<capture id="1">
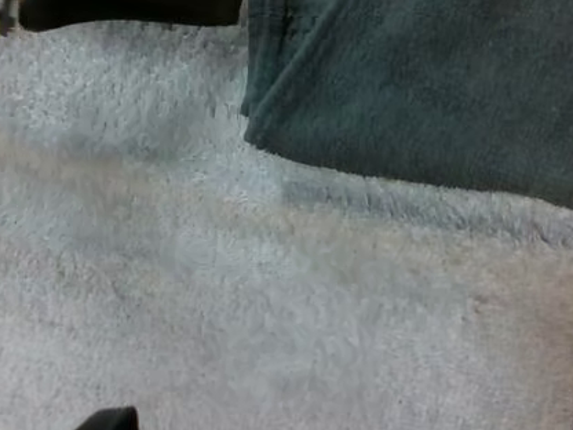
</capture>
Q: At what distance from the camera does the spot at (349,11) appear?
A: 34.5 centimetres
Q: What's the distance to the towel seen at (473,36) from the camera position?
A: 32.1 centimetres
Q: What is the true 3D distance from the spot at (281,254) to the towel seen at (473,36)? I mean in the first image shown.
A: 11.6 centimetres
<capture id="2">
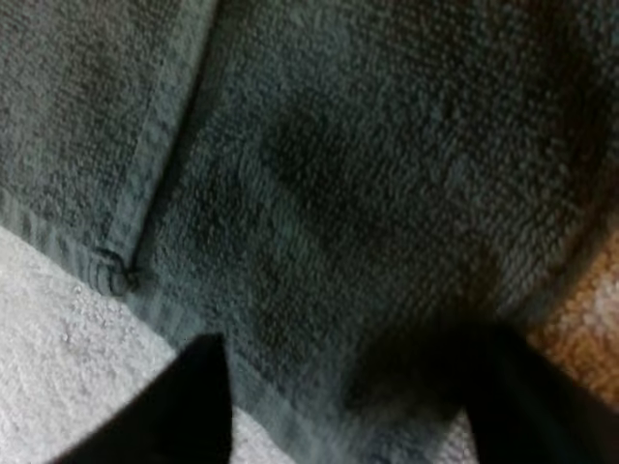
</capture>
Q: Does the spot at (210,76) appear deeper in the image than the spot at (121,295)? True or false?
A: false
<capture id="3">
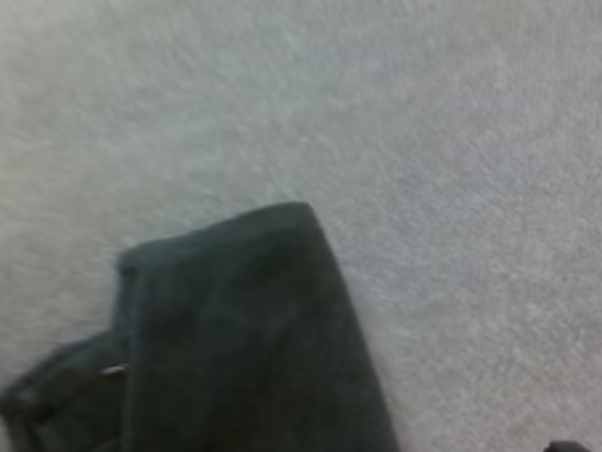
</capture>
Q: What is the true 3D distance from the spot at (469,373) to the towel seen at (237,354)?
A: 11.1 centimetres
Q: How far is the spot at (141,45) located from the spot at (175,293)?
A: 15.0 centimetres
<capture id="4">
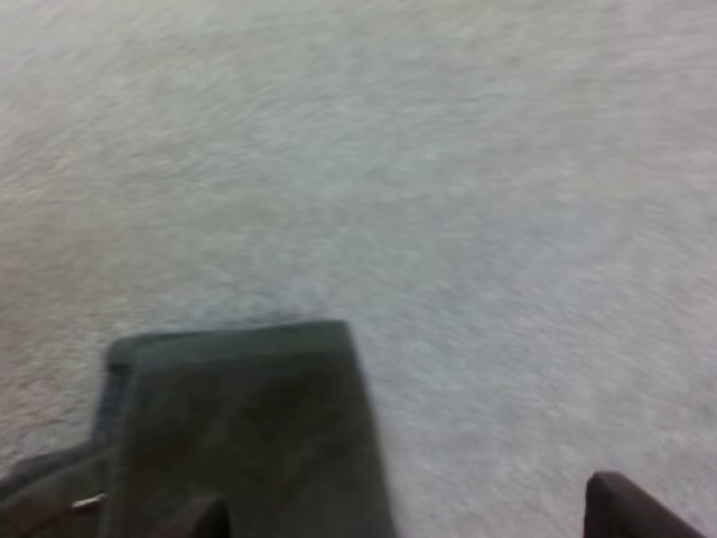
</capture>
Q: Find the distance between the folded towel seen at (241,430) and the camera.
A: 21.1 centimetres
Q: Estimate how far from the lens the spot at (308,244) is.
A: 29.3 centimetres
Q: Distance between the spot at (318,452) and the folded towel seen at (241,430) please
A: 2.6 centimetres
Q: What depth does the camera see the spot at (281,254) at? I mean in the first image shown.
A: 35.2 centimetres
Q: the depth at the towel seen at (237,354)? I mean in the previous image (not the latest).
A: 33.7 centimetres
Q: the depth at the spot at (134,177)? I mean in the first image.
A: 38.8 centimetres
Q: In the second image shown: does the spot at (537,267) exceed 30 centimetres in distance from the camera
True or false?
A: false
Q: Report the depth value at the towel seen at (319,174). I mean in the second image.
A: 12.0 centimetres
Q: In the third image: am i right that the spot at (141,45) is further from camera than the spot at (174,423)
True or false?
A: true
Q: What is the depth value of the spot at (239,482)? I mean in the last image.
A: 20.8 centimetres
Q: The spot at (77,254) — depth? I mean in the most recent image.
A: 27.8 centimetres
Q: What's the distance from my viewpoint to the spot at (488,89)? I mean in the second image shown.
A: 10.3 centimetres
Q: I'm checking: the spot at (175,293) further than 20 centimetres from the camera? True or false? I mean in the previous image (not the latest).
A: true
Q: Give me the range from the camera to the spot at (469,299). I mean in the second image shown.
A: 10.9 centimetres
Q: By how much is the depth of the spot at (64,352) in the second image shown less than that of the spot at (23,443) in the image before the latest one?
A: 17.2 centimetres
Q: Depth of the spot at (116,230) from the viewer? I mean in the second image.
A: 14.6 centimetres
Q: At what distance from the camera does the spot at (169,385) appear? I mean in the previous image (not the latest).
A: 32.1 centimetres
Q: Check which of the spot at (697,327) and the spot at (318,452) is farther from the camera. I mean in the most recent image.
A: the spot at (697,327)
